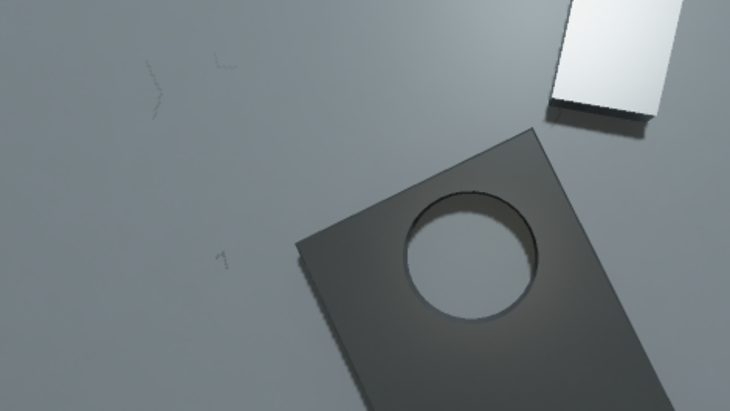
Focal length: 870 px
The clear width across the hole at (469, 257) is 1 inch.
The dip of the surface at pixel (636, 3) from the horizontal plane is 0°.
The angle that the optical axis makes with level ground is 82°.
